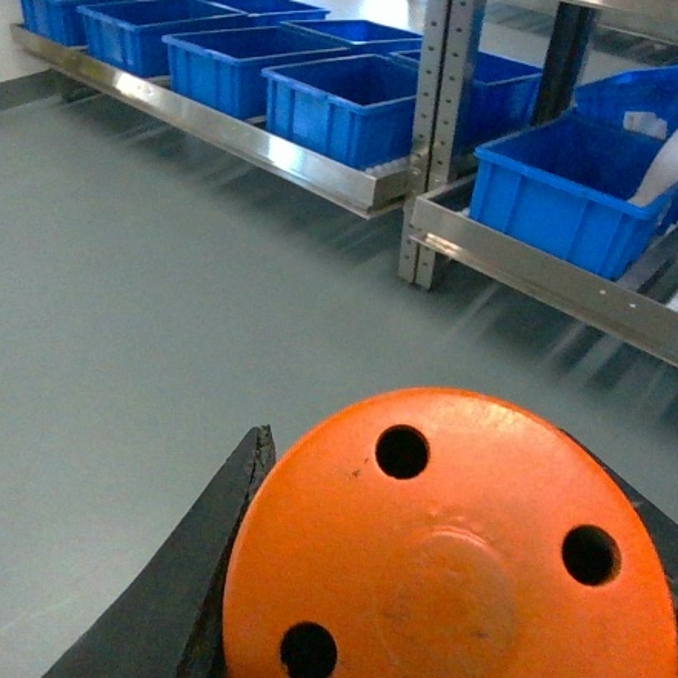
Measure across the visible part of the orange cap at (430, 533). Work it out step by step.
Physical size ≈ 4.5 cm
Edge pixels: (239, 533), (648, 533)
Apparent size = 648 - 239 = 409 px
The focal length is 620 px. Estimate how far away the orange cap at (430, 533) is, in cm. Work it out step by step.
Distance from the camera = focal length · physical size / apparent size = 620 · 4.5 / 409 = 6.8 cm
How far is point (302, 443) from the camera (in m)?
0.072
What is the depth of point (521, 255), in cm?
126.5
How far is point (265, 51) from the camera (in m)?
2.139
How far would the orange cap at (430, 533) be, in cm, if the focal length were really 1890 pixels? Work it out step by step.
Distance from the camera = focal length · physical size / apparent size = 1890 · 4.5 / 409 = 20.8 cm
